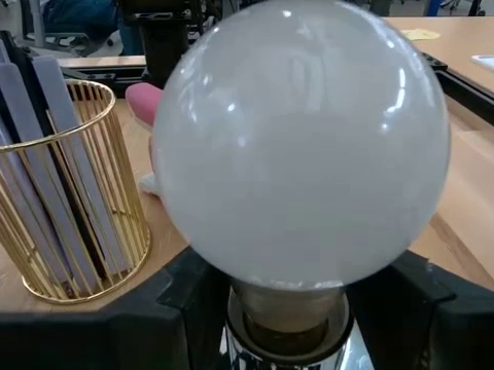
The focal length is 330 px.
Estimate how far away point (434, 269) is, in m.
0.070
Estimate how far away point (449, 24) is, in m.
0.785
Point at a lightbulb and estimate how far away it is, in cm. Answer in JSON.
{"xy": [301, 144], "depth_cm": 4.9}
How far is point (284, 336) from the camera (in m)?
0.083
